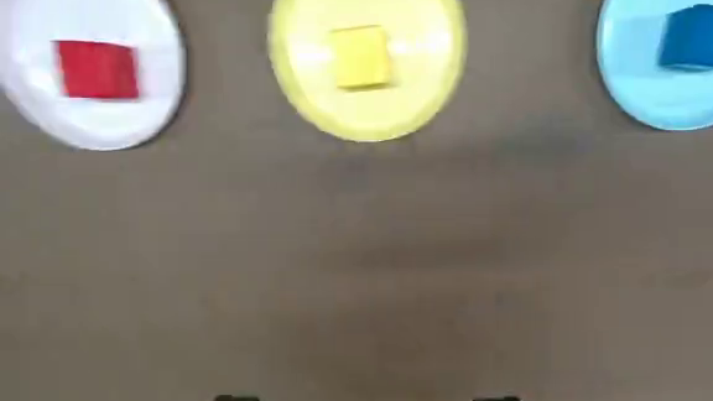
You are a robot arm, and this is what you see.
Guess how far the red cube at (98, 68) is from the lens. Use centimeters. About 43.9 cm from the camera.
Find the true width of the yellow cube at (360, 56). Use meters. It's about 0.049 m across.
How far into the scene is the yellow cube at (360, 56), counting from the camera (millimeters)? It's about 430 mm away.
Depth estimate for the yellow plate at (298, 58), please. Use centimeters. I'd estimate 47.3 cm.
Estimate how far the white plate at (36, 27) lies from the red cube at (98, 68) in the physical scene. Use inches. roughly 3.7 in
